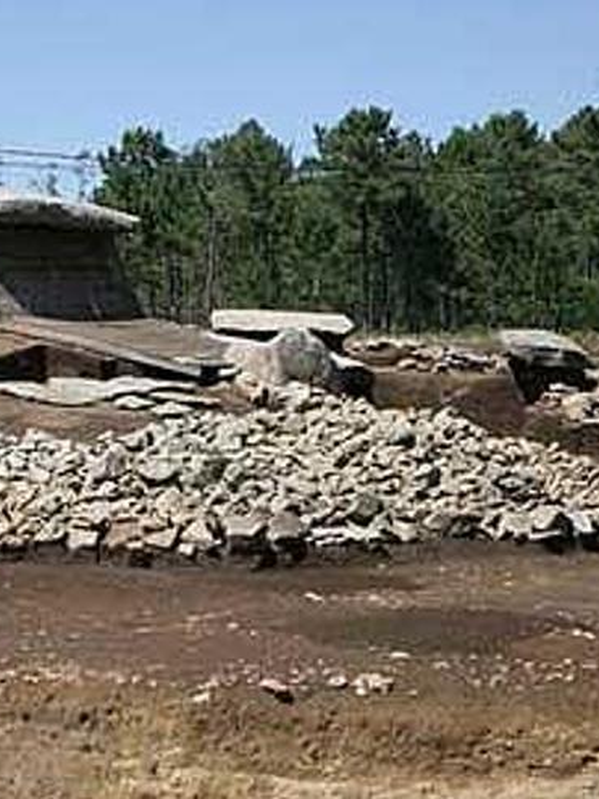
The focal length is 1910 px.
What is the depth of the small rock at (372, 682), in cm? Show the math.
Endpoints: (350, 685), (394, 680)
Physical size ≈ 24.0 cm
Size in the image = √((394 - 350)² + (685 - 680)²) = 44 px
Depth = focal length × physical size / size in the image = 1910 × 24.0 / 44 = 1041.8 cm
